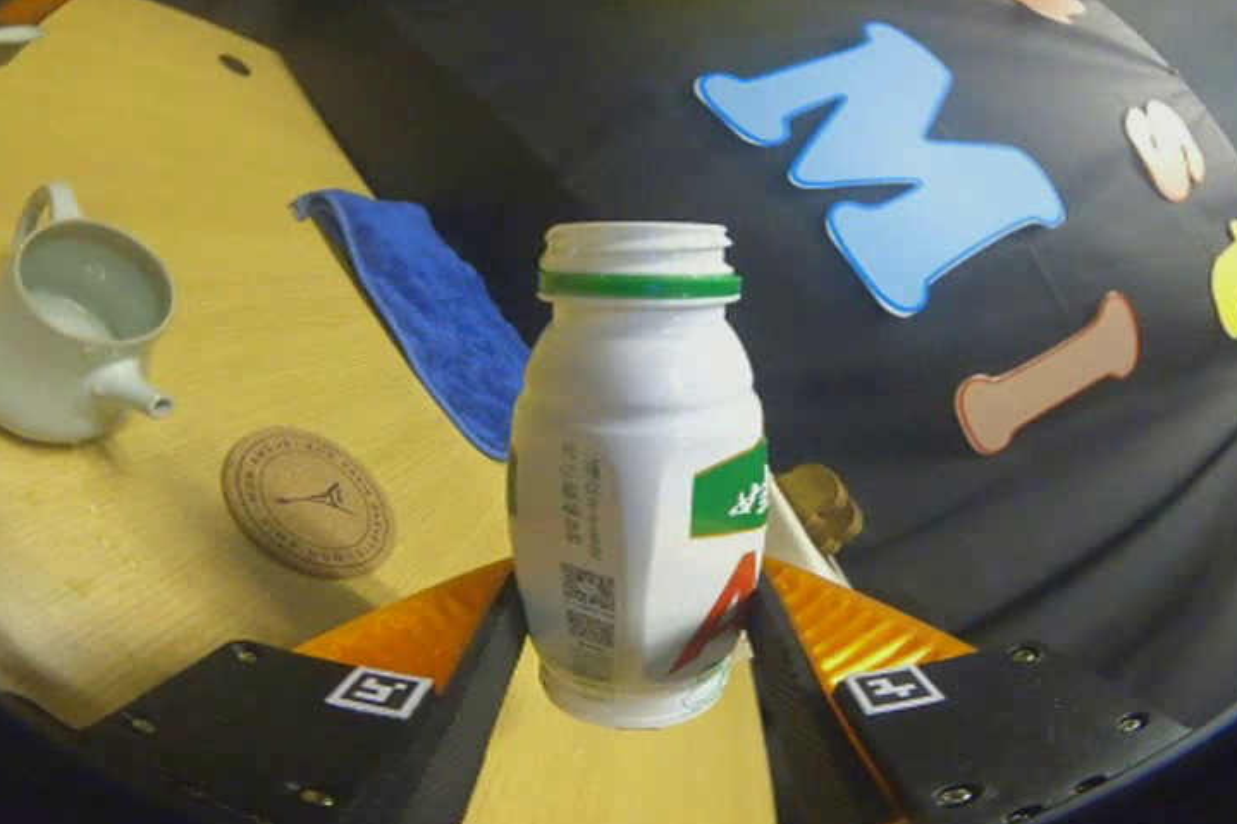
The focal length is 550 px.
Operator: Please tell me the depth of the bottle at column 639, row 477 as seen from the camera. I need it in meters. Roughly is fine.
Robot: Its depth is about 0.09 m.
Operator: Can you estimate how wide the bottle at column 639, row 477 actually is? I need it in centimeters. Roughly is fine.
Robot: Around 5 cm, I'd say.
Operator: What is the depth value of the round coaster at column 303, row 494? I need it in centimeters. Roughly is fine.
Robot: Estimated at 18 cm.
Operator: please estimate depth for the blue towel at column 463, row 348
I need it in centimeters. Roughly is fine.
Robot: About 35 cm from the camera.
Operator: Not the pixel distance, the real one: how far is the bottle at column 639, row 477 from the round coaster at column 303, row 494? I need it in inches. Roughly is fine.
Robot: 6 in or so.
